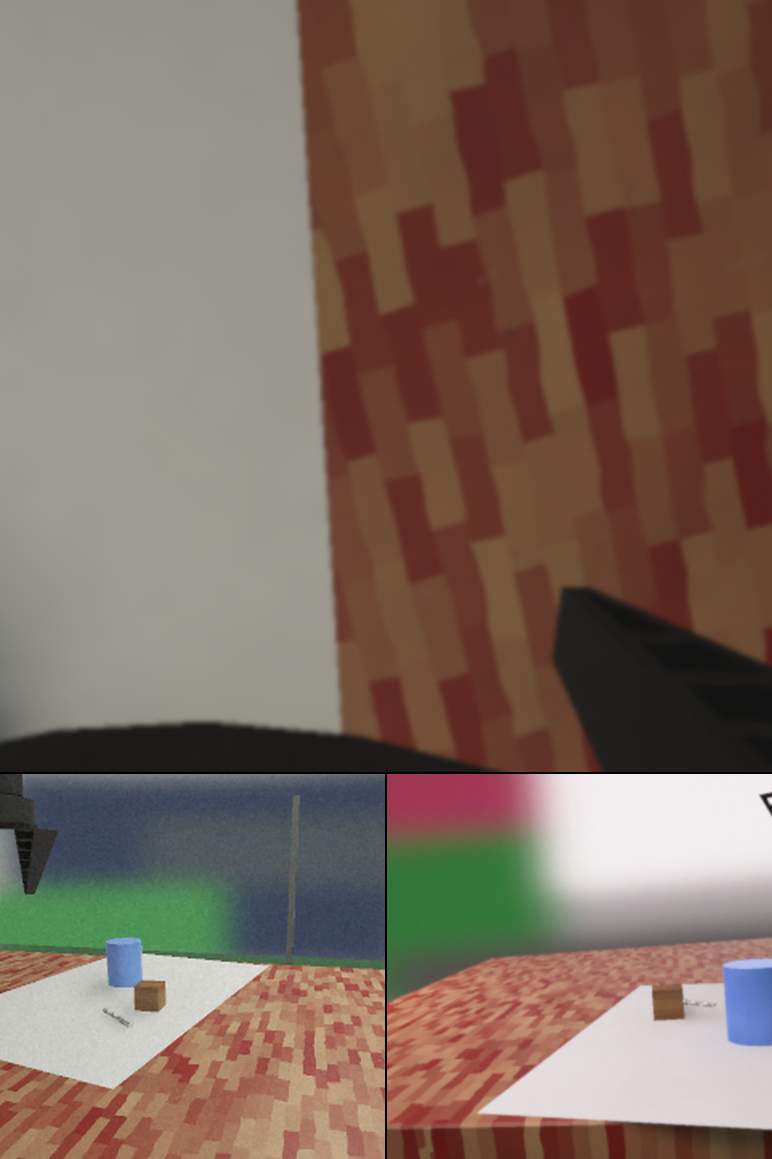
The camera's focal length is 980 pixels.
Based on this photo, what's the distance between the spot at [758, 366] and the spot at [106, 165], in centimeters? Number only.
18.4

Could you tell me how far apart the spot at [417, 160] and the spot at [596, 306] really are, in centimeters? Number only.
6.3

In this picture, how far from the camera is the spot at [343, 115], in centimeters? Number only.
24.9

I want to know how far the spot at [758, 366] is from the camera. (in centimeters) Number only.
29.0

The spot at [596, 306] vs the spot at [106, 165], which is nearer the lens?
spot at [106, 165]

